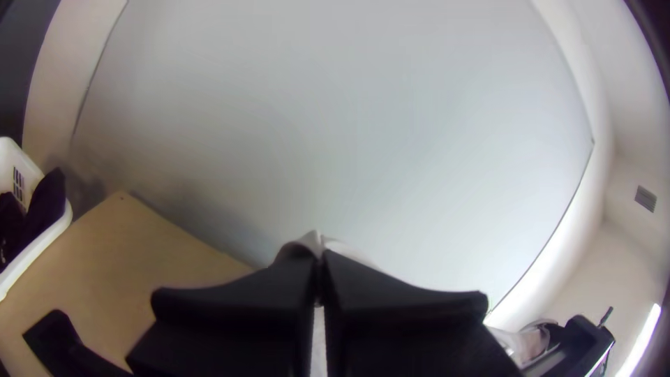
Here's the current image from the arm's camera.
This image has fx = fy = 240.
1. Give the depth of the point at [170, 56] relative to the camera. Reply in plain English.
It's 41.8 cm away.
2. Which has the lower depth value, the point at [226, 104] or the point at [447, 236]? Reply in plain English.
It's the point at [226, 104].
3. Which one is more in the foreground, the point at [199, 235] or the point at [236, 9]? Reply in plain English.
The point at [236, 9].
4. If I'm looking through this camera, how far away is the point at [149, 115]? Reply in plain English.
About 46.0 cm.
5. Depth estimate for the point at [209, 281], please. Reply in plain English.
I'd say 39.0 cm.
